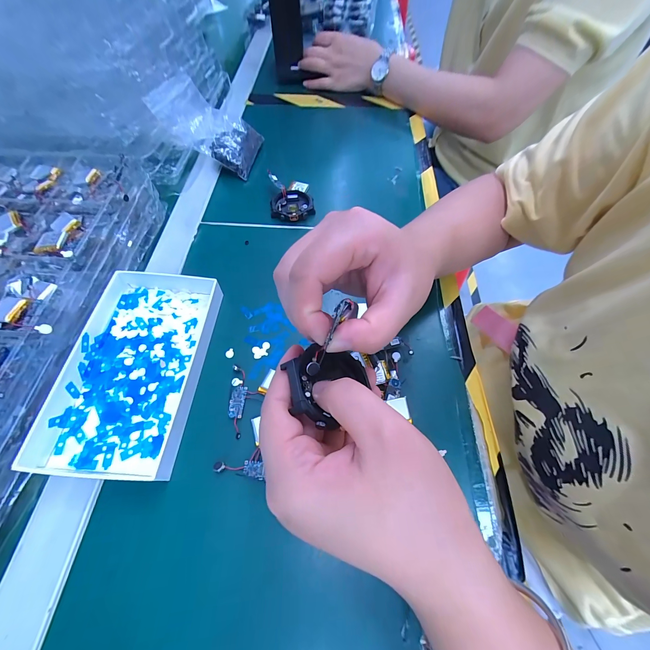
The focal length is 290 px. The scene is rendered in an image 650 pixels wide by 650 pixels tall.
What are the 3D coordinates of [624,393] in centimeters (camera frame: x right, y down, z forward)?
(20.2, 4.6, 19.4)

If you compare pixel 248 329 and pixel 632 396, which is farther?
pixel 248 329

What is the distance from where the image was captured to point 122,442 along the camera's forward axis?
0.228m

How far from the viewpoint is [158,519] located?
210 millimetres

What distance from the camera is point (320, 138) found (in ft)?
1.713

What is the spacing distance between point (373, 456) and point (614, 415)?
0.657ft

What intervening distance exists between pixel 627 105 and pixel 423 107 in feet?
1.136

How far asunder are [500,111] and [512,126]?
0.114 ft

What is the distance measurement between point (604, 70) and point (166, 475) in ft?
2.577

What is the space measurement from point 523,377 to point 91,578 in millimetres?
360

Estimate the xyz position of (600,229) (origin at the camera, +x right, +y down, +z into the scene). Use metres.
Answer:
(0.214, -0.074, 0.223)

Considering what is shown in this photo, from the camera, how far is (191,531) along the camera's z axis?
0.686 feet

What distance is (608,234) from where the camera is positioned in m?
0.219

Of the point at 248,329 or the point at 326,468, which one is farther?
the point at 248,329

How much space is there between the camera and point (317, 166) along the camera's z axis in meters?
0.555

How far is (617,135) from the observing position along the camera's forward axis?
0.198m

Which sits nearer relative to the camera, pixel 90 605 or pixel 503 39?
pixel 90 605

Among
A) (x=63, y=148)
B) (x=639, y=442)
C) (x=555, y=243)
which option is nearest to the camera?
(x=639, y=442)

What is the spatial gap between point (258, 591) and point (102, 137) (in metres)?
0.475

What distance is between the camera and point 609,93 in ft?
0.655

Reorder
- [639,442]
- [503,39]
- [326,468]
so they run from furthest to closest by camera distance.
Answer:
[503,39] → [639,442] → [326,468]

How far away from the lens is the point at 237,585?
0.196m

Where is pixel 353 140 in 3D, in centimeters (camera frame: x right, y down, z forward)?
(5.2, -33.1, 51.6)
